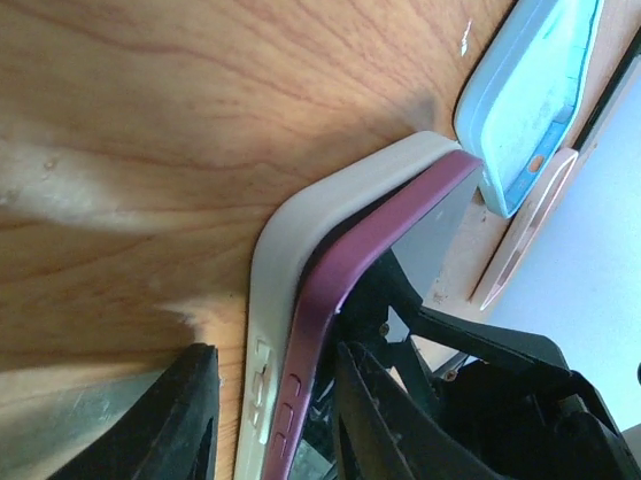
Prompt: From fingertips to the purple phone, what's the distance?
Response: That's about 43 mm.

